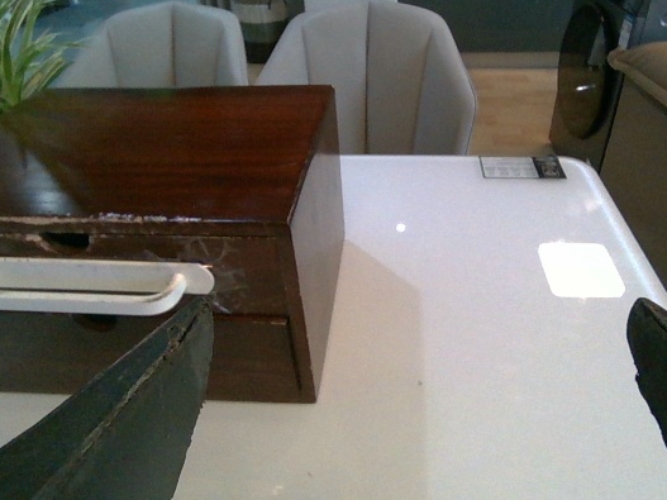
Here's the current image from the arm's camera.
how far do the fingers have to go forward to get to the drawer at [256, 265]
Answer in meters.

Roughly 0.220 m.

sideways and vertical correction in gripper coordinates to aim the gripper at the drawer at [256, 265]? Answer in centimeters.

Left 9.6 cm and down 15.5 cm.

